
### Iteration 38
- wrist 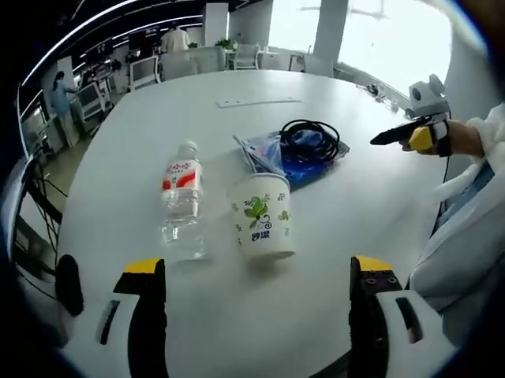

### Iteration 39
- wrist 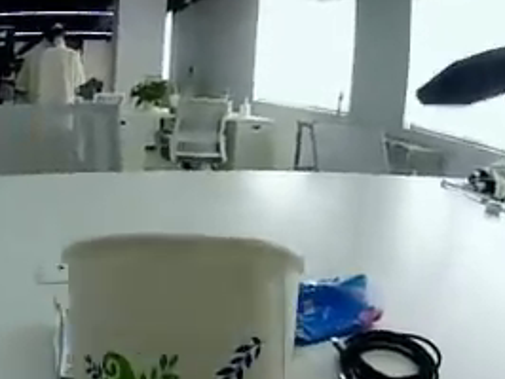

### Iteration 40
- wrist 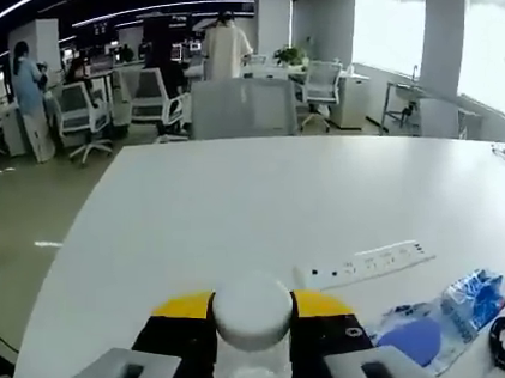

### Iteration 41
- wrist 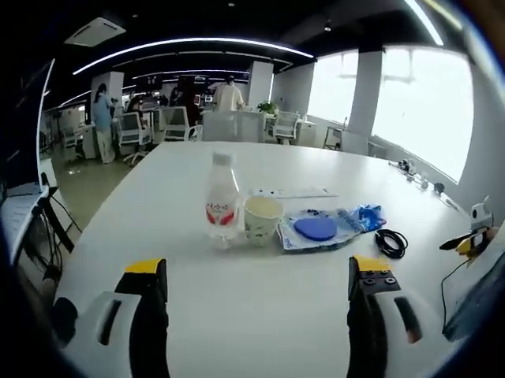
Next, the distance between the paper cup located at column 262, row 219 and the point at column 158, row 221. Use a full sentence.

The estimated distance from the point at column 158, row 221 to the paper cup located at column 262, row 219 is 9.3 inches.

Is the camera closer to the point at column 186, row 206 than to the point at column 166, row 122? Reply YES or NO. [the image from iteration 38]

YES.

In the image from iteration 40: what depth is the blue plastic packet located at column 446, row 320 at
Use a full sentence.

The z-distance from the camera to the blue plastic packet located at column 446, row 320 is 10.2 inches.

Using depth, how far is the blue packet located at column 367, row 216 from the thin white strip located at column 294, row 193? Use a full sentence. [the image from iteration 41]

The 3D distance between the blue packet located at column 367, row 216 and the thin white strip located at column 294, row 193 comes to 9.4 inches.

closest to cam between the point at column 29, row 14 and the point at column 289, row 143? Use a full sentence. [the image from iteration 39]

Between the point at column 29, row 14 and the point at column 289, row 143, the one closer to the camera is the point at column 289, row 143.

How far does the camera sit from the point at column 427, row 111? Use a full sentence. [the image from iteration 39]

The point at column 427, row 111 sits 105.2 inches from the camera.

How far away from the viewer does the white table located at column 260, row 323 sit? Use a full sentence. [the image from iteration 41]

The white table located at column 260, row 323 sits 6.8 inches from the camera.

